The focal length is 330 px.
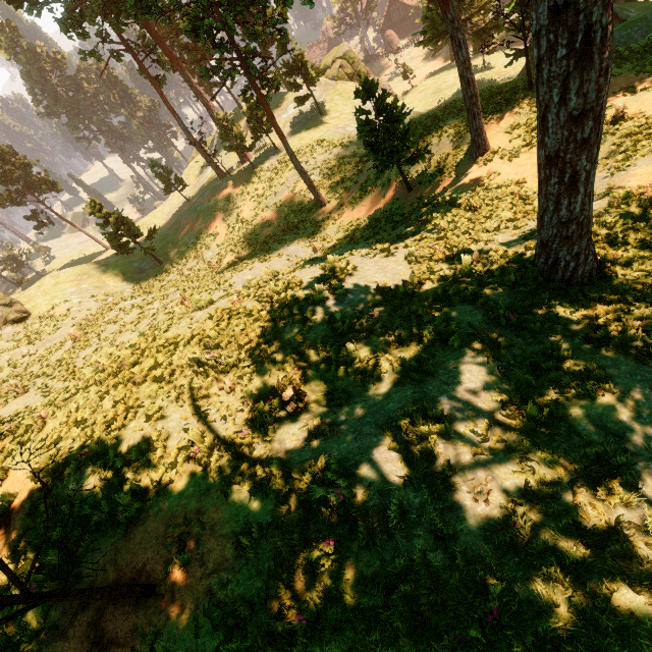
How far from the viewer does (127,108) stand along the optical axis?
241 ft

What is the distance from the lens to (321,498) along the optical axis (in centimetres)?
478

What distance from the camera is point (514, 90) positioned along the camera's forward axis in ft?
60.5

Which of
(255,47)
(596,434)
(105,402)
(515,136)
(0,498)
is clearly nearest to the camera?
(596,434)

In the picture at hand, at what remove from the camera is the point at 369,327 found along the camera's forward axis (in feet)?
26.6

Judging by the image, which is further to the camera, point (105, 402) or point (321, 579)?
point (105, 402)

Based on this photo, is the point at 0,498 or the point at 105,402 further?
the point at 105,402

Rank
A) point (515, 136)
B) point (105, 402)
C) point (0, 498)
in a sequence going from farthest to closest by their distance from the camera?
1. point (515, 136)
2. point (105, 402)
3. point (0, 498)

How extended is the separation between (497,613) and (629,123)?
16.2 meters

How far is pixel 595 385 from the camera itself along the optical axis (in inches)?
226

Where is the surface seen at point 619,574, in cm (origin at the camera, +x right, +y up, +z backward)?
(353, -298, -391)

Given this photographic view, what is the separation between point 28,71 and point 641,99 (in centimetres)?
10314

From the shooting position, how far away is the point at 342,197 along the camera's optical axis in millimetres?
27766

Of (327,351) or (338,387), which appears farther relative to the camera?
(327,351)

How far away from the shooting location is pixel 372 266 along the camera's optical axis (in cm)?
1063

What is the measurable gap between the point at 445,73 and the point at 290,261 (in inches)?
1854

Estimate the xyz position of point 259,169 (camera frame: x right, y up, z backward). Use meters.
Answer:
(-7.32, 17.16, -35.78)

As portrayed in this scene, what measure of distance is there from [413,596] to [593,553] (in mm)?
2343

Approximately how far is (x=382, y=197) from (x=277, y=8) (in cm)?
1131

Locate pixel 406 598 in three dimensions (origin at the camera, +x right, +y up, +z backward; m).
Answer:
(1.03, -3.48, -4.16)

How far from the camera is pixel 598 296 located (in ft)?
24.1

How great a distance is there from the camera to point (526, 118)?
1566 cm

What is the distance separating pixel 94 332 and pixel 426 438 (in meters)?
22.9
